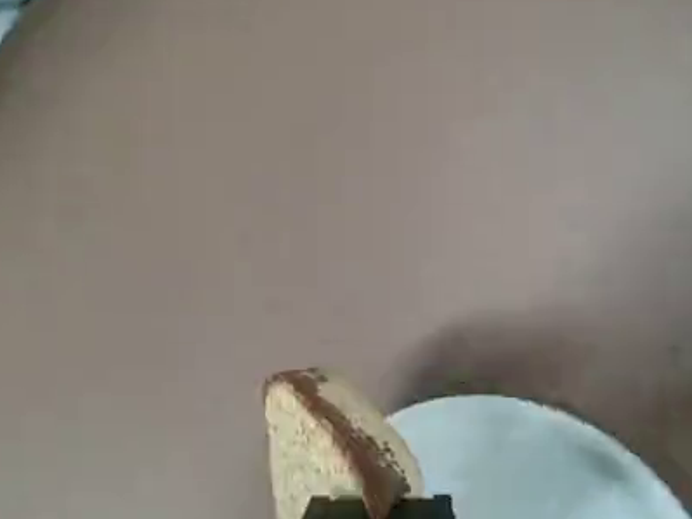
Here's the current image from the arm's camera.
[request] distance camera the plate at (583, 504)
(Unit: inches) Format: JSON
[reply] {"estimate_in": 10.2}
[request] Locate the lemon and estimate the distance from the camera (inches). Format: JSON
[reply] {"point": null, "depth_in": null}
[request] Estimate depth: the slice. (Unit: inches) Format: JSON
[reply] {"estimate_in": 6.2}
